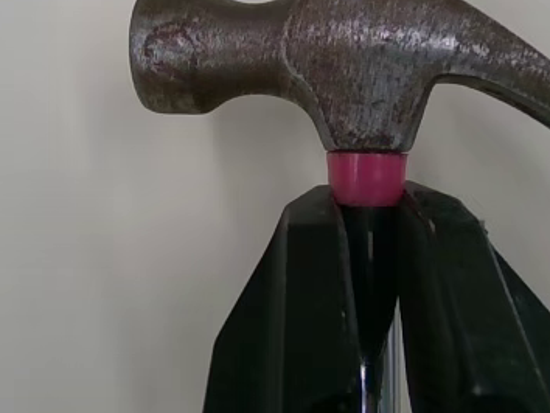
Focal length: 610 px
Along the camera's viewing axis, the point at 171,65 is 9.1 cm out.
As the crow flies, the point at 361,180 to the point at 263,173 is 4.2 cm.
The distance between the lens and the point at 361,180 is 9.0 cm.
